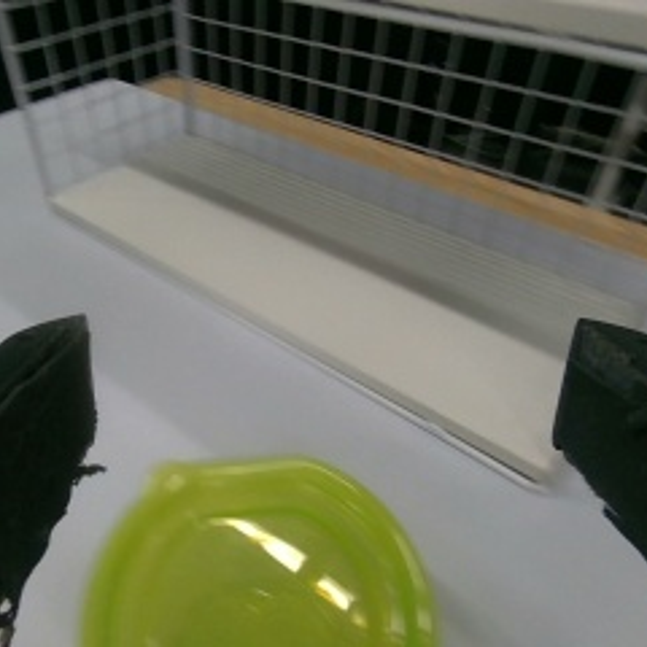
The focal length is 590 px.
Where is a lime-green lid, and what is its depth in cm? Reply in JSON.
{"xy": [262, 559], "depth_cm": 19.1}
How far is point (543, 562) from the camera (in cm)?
24.7
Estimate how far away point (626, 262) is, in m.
0.393
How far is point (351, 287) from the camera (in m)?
0.369
